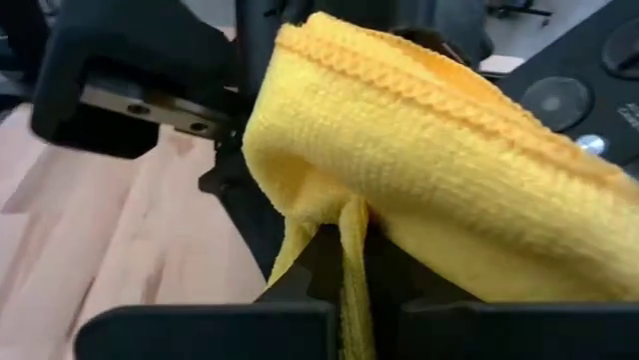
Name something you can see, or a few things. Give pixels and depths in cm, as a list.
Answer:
- cloth (429, 171): 7.3 cm

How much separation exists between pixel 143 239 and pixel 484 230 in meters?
0.242

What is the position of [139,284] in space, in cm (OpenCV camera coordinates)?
(-12.3, 7.1, 22.0)

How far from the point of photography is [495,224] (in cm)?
7.3

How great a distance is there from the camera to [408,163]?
0.239ft

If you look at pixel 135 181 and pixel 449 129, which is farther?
pixel 135 181

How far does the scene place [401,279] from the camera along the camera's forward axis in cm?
6.5

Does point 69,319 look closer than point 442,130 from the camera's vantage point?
No

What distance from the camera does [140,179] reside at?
281 mm

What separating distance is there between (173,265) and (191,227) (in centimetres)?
3.4

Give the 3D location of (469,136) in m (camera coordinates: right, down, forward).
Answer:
(0.035, -0.010, 0.073)

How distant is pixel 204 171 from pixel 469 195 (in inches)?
10.51

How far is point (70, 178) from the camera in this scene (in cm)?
27.0

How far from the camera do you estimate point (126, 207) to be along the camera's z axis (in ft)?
0.851

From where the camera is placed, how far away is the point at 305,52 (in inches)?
3.10

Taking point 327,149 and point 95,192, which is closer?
point 327,149

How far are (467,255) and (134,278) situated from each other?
22.4 cm

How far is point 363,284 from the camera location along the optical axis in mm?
73
